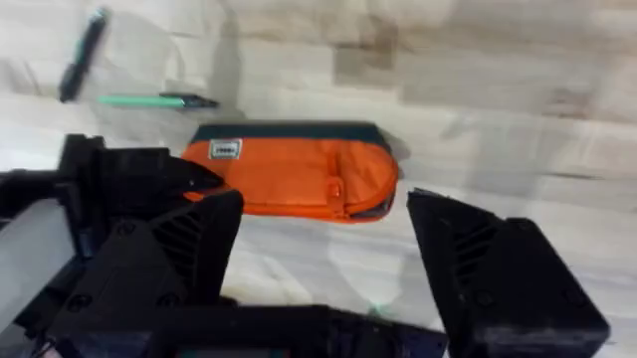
Prompt: Depth of the green pen near (154, 101) from the viewer, in millimetres? Return JSON.
Response: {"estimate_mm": 408}

Prompt: Camera-to-black pen near (82, 55) range, in millimetres? Return JSON.
Response: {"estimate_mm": 403}

Prompt: What depth would a depth sensor at the camera report for the spot at pixel (155, 179), in millimetres? Return JSON.
Response: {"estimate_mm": 307}

Prompt: Verify: the spot at pixel (73, 77) has smaller depth from the camera than the spot at pixel (543, 130). Return JSON.
Response: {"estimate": false}

Prompt: Checking: how far is the spot at pixel (220, 130) from my camera right now, in millimetres? Return JSON.
Response: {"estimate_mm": 392}

